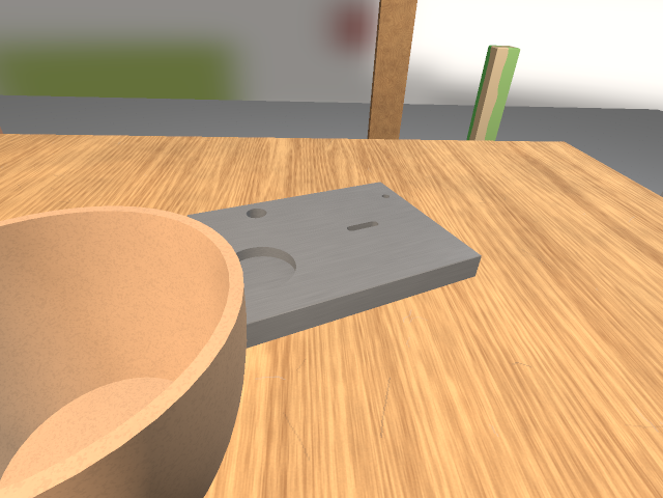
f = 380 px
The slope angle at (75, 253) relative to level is 86 deg.
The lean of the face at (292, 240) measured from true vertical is 90 deg.
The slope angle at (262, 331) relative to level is 90 deg.
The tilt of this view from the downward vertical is 56 deg.
